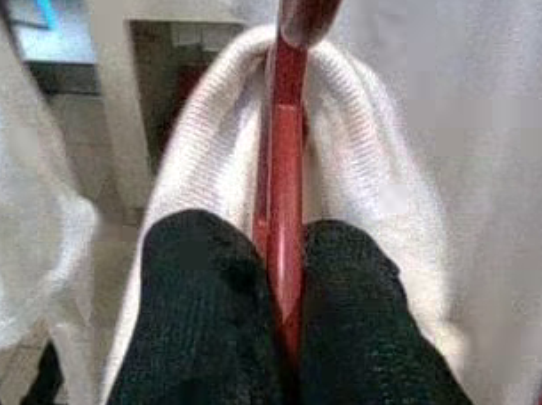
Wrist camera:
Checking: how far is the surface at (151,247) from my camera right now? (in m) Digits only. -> 0.09
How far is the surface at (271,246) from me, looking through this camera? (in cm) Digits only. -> 9
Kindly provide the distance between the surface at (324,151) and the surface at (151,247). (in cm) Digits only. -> 5
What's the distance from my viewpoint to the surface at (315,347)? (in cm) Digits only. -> 7
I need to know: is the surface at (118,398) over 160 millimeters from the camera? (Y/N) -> N
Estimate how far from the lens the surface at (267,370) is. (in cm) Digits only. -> 7
